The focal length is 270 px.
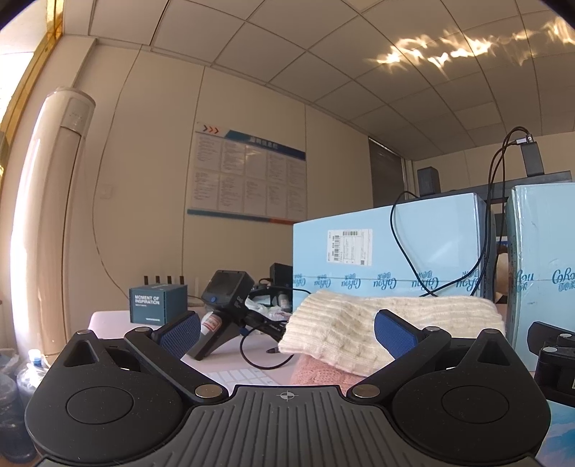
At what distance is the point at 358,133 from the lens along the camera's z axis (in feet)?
10.837

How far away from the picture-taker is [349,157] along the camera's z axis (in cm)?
311.9

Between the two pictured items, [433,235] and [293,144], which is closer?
[433,235]

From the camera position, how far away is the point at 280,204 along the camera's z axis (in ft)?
8.050

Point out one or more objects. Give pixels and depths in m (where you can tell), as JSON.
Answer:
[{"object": "worktop", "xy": [230, 354], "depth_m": 0.454}, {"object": "folded cream cable-knit sweater", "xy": [353, 333]}]

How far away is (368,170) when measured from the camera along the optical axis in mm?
3359

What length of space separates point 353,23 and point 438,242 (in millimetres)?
2030

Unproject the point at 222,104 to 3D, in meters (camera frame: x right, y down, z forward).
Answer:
(-0.593, -1.281, 2.107)

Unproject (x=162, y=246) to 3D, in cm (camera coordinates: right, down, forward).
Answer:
(-90.7, -0.7, 178.0)

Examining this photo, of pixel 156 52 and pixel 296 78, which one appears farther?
pixel 296 78

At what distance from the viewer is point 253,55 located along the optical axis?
75.40 inches

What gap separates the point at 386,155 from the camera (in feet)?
12.304

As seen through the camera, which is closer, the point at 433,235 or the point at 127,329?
the point at 433,235

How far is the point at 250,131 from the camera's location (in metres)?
2.288

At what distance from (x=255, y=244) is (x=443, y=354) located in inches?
87.55

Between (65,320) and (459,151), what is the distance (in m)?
4.977

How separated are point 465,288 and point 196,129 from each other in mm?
2181

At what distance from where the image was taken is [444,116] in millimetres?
2615
